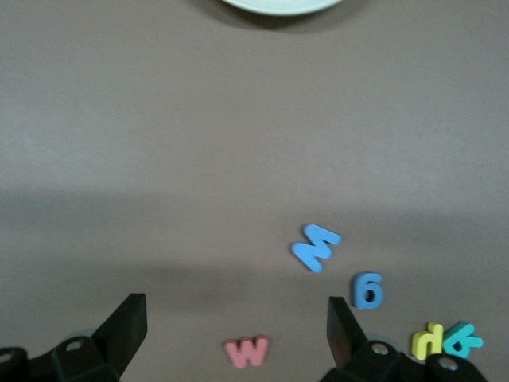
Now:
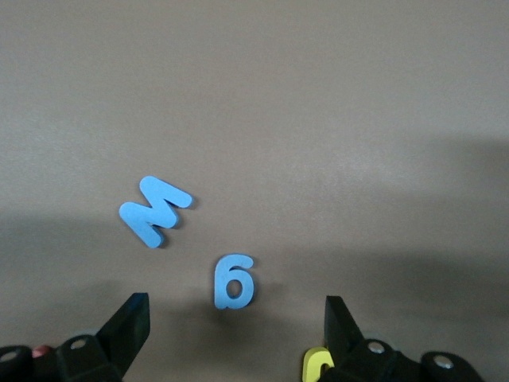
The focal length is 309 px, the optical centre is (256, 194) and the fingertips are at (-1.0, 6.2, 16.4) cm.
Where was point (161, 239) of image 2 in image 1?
[320, 266]
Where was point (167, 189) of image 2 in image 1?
[323, 232]
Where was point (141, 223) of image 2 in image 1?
[308, 256]
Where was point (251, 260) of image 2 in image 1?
[381, 277]
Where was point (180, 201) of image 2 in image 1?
[332, 240]
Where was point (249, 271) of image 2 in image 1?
[379, 284]
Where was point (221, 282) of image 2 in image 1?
[360, 291]
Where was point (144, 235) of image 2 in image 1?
[310, 264]
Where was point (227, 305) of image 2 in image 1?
[366, 307]
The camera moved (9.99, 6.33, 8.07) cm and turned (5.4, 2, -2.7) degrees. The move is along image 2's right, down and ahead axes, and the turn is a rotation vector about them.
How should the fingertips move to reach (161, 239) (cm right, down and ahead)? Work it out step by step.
Same point in image 1: (320, 266)
Lens distortion: small
With the camera's turn undone = (320, 266) rotated by (-5.4, -2, 2.7) degrees = (306, 300)
Parallax in x = 306 − 161 = 145 px
Pixels from centre = 306 − 256 = 50 px
Depth = (focal length × move right − pixels from centre × move ahead) / parallax = (309 × 9.99 − 50 × 8.07) / 145 = (3086.91 − 403.5) / 145 = 2683.41 / 145 = 18.5 cm
Right of the camera = (x − centre x) × depth / focal length = (161 − 256) × 18.5 / 309 = -5.7 cm
Down from the camera = (y − centre y) × depth / focal length = (239 − 194) × 18.5 / 309 = 2.7 cm
From the fingertips = (right, down, depth) − fingertips = (-5.7, 2.7, 18.5) − (-1.0, 6.2, 16.4) = (-4.7, -3.5, 2.1) cm
Between the fingers? no
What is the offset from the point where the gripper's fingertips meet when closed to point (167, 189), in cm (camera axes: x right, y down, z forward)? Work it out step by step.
Same point in image 1: (323, 232)
Lens distortion: small
With the camera's turn undone = (323, 232) rotated by (-5.4, -2, 2.7) degrees = (310, 265)
Parallax in x = 310 − 167 = 143 px
Pixels from centre = 310 − 256 = 54 px
Depth = (focal length × move right − pixels from centre × move ahead) / parallax = (309 × 9.99 − 54 × 8.07) / 143 = (3086.91 − 435.78) / 143 = 2651.13 / 143 = 18.5 cm
Right of the camera = (x − centre x) × depth / focal length = (167 − 256) × 18.5 / 309 = -5.3 cm
Down from the camera = (y − centre y) × depth / focal length = (189 − 194) × 18.5 / 309 = -0.3 cm
From the fingertips = (right, down, depth) − fingertips = (-5.3, -0.3, 18.5) − (-1.0, 6.2, 16.4) = (-4.3, -6.5, 2.1) cm
Between the fingers? no
